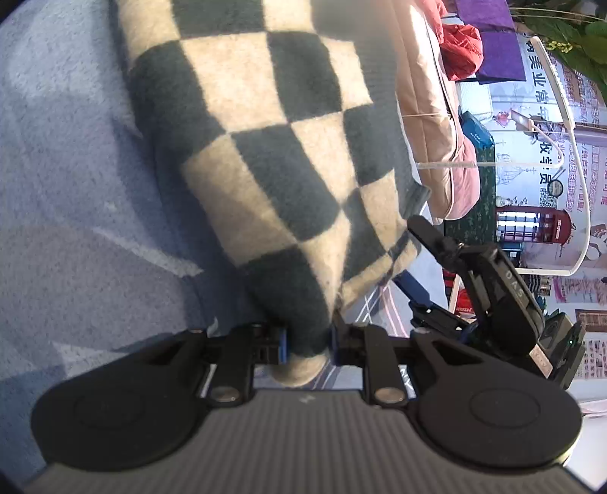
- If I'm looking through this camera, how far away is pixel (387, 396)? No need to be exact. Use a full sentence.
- From where the picture was taken, pixel (387, 396) is about 6 cm away.
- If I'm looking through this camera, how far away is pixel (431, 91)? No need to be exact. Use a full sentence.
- From where the picture was taken, pixel (431, 91) is about 84 cm away.
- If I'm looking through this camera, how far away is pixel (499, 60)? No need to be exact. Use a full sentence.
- From where the picture was taken, pixel (499, 60) is about 129 cm away.
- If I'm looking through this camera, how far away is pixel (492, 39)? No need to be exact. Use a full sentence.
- From where the picture was taken, pixel (492, 39) is about 122 cm away.
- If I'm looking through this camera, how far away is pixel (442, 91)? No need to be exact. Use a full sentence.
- From where the picture was taken, pixel (442, 91) is about 85 cm away.
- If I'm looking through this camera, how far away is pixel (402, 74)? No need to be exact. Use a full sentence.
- From where the picture was taken, pixel (402, 74) is about 85 cm away.
